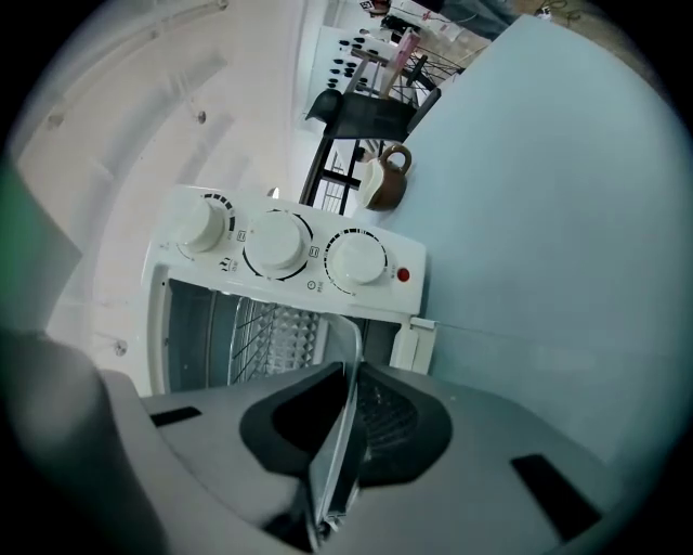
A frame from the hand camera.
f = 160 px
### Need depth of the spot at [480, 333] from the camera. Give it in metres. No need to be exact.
0.10 m.

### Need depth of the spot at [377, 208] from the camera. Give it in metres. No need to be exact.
0.30 m.

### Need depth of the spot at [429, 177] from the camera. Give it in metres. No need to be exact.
0.20 m.

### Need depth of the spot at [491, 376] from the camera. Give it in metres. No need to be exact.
0.08 m.

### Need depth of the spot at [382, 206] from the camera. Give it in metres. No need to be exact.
0.29 m.

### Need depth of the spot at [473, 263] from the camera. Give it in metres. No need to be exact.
0.12 m.

